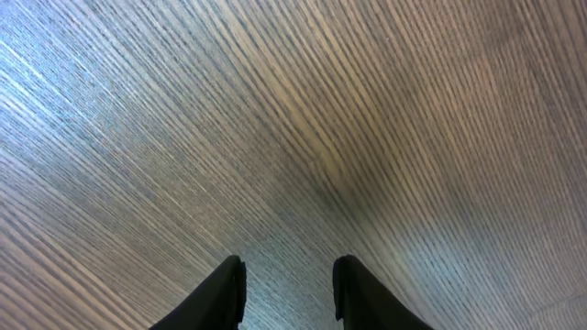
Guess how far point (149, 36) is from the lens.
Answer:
Roughly 11.0 centimetres.
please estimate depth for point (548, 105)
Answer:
Roughly 13.1 centimetres.
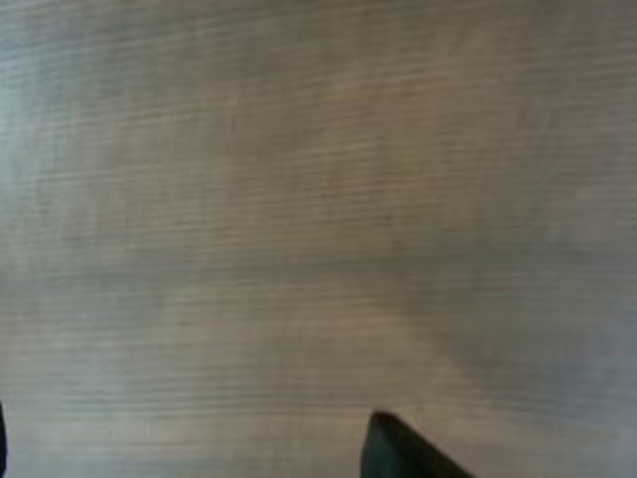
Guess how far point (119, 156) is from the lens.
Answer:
Roughly 15.4 centimetres.
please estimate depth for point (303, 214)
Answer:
Roughly 15.7 centimetres.
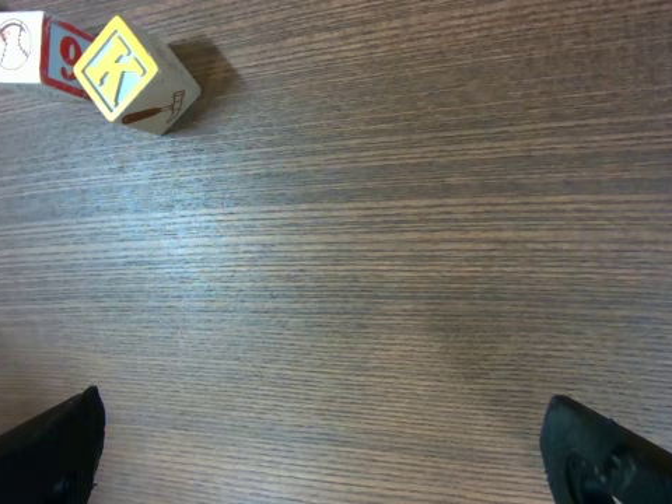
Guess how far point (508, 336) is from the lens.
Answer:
Roughly 16.9 centimetres.
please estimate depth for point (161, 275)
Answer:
Roughly 20.5 centimetres.
